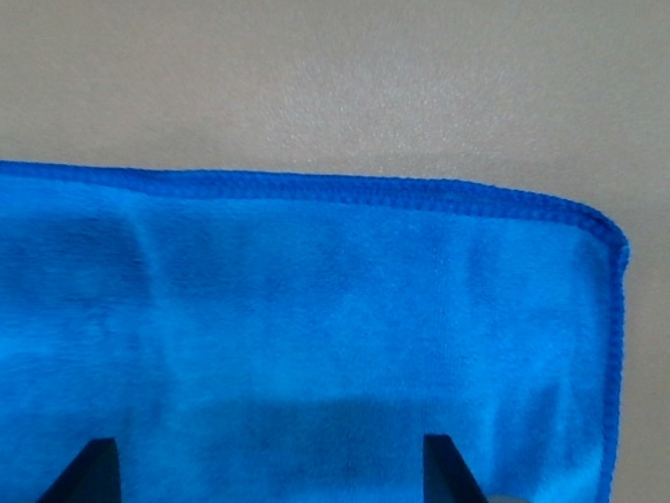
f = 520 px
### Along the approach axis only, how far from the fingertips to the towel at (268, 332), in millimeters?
21

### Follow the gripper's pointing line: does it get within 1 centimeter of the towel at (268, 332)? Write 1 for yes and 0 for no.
0

